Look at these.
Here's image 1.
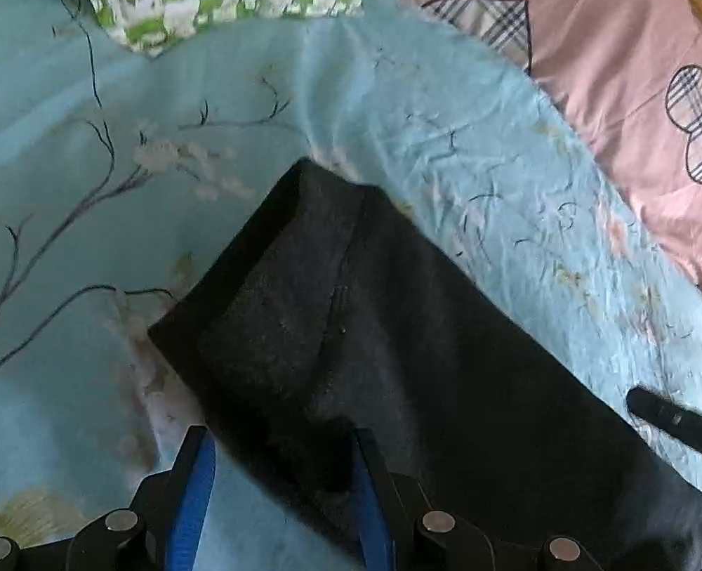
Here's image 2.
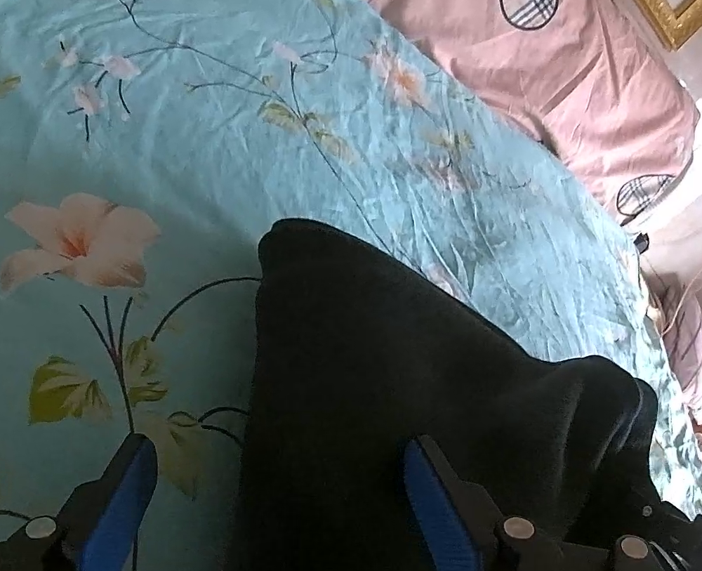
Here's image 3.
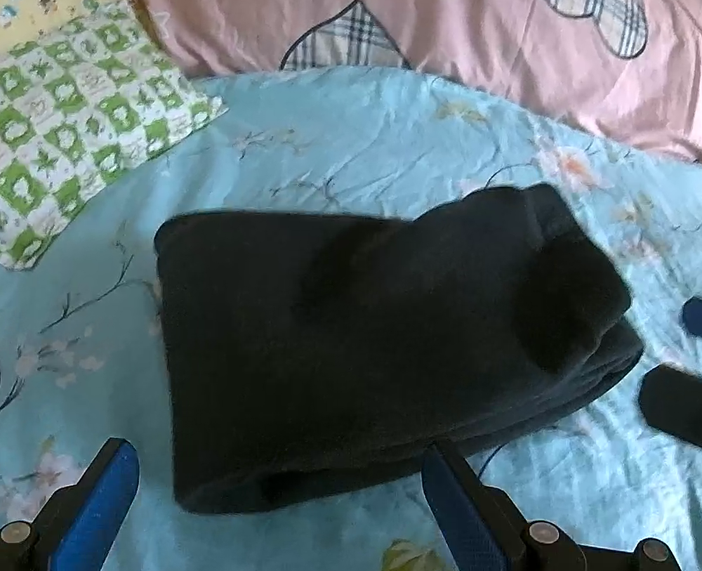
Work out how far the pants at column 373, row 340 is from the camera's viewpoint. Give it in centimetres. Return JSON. {"estimate_cm": 17.7}
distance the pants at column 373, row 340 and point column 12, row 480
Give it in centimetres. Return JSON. {"estimate_cm": 18.9}
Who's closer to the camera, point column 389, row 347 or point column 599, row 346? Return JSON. {"estimate": "point column 389, row 347"}
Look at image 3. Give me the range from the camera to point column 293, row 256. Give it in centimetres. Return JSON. {"estimate_cm": 20.6}
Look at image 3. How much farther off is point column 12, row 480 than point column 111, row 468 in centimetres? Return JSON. {"estimate_cm": 6.2}
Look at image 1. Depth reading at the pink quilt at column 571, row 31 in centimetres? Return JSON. {"estimate_cm": 46.8}
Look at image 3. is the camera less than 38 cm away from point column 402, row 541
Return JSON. {"estimate": true}
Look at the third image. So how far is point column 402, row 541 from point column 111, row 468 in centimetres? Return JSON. {"estimate_cm": 12.5}
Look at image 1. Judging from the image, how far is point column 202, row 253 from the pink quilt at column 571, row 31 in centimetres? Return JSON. {"estimate_cm": 58.7}
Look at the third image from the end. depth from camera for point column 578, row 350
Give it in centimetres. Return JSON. {"estimate_cm": 30.6}
